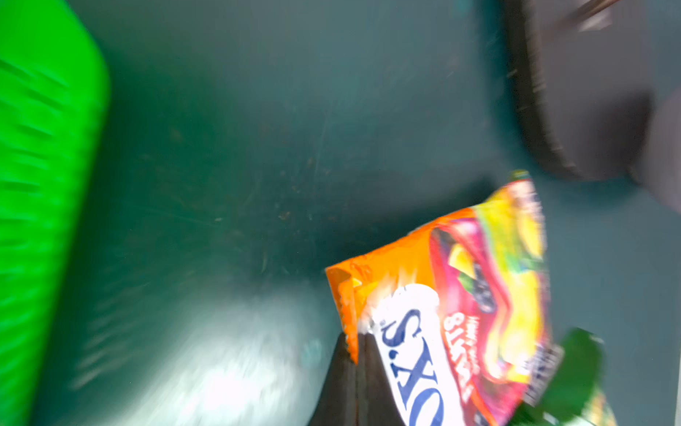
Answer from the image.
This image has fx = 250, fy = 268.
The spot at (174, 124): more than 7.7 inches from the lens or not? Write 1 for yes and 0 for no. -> 0
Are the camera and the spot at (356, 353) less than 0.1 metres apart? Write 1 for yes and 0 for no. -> 1
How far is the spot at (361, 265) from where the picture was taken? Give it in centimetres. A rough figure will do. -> 9 centimetres
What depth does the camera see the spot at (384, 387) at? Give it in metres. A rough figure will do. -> 0.07 metres
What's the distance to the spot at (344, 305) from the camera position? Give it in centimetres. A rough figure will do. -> 8 centimetres
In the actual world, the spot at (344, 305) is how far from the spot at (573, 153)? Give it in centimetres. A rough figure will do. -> 21 centimetres
